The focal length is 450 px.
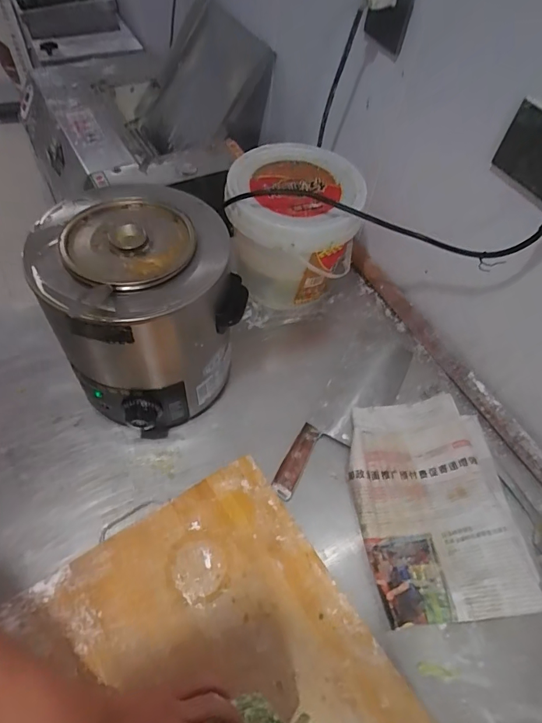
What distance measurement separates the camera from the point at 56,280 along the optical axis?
1.644 ft

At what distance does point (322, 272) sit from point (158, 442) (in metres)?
0.386

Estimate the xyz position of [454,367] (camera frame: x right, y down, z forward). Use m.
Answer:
(0.317, 0.010, 0.774)

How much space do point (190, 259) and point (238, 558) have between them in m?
0.377

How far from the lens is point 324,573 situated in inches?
22.81

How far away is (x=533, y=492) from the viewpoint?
68.7 centimetres

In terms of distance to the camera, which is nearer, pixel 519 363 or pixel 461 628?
pixel 461 628

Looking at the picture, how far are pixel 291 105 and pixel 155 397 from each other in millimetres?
860

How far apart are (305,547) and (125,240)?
1.474 feet

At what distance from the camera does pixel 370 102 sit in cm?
76.6

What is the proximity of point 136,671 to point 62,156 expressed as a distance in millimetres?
1020

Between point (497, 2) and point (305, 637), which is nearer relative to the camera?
point (305, 637)

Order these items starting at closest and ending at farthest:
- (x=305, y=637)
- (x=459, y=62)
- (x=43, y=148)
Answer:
(x=305, y=637), (x=459, y=62), (x=43, y=148)

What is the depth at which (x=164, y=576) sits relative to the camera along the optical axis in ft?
1.826

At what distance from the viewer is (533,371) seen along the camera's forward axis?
688mm

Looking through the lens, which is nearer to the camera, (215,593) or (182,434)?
(215,593)

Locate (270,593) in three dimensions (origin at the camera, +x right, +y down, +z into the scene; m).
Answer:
(-0.001, 0.285, 0.562)

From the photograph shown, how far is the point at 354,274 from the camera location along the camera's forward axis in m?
0.892

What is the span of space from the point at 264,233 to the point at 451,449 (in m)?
0.433

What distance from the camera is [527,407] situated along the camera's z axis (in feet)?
2.392

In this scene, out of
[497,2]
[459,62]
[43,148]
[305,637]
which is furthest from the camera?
[43,148]

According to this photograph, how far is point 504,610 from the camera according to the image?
0.535 meters

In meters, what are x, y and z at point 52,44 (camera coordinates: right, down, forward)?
(-0.723, -1.048, 1.461)
